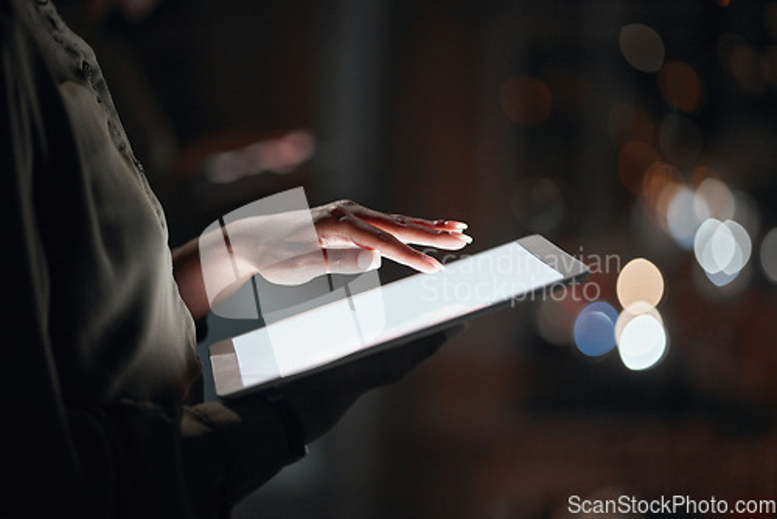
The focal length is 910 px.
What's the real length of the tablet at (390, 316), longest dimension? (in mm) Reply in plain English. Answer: Looks like 230 mm.
